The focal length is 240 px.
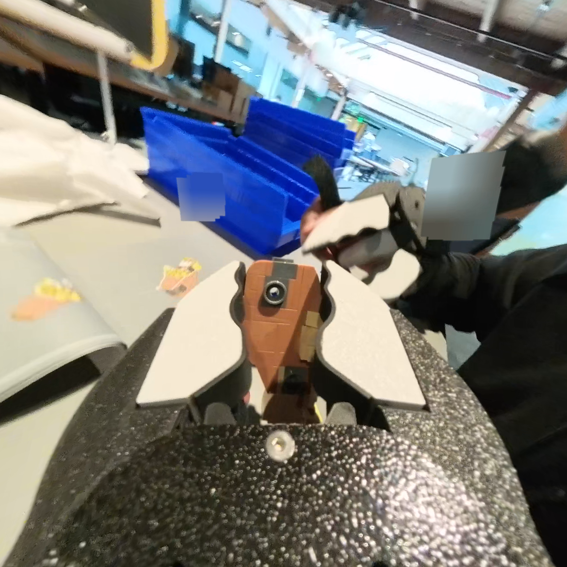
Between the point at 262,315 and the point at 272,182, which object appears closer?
the point at 262,315

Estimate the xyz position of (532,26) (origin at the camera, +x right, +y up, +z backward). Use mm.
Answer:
(3769, 3881, -3595)

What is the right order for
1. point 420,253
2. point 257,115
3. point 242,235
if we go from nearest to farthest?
point 420,253
point 242,235
point 257,115

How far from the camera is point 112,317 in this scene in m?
0.194

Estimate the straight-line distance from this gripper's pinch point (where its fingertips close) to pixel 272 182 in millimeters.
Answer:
439

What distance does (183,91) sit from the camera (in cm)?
181.3

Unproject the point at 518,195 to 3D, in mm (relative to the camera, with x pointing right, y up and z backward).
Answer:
(164, 61, -166)

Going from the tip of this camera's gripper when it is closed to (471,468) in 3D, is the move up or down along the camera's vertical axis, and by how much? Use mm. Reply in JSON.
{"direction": "down", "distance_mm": 49}

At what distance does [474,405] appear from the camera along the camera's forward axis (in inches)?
2.37

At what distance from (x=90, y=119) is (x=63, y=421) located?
226.9 cm

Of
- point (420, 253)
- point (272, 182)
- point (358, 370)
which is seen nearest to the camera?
point (358, 370)

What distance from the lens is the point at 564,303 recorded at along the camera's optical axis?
25.1 centimetres

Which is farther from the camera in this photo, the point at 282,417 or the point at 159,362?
the point at 282,417

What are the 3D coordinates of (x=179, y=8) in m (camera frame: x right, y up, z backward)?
(-1.873, 4.956, -4.281)

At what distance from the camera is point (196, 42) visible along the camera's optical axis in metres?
4.441

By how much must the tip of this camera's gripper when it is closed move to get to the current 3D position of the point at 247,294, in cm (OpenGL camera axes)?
(-1.8, -1.6, 2.3)

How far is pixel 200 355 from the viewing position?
0.238 feet

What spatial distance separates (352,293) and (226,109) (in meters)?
2.676

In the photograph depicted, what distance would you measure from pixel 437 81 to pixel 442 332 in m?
6.400

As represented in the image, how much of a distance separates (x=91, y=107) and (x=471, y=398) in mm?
2301

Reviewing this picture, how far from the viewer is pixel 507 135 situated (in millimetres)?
4272

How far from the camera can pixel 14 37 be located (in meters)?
1.128

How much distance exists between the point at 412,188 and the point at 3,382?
0.311 metres

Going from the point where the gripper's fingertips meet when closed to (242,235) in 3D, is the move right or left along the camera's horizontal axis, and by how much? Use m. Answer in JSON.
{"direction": "left", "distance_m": 0.064}

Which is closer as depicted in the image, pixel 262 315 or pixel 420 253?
pixel 262 315

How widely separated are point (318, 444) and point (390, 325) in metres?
0.050

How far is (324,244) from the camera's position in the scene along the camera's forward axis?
175 mm
